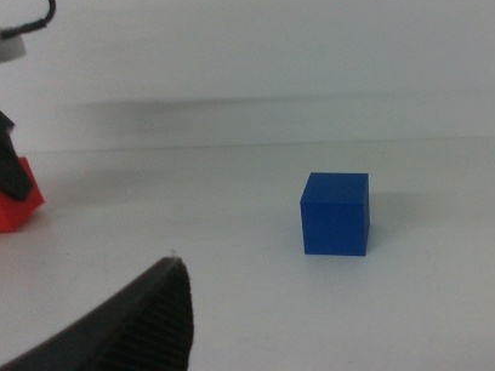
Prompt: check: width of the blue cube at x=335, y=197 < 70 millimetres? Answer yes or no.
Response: Yes.

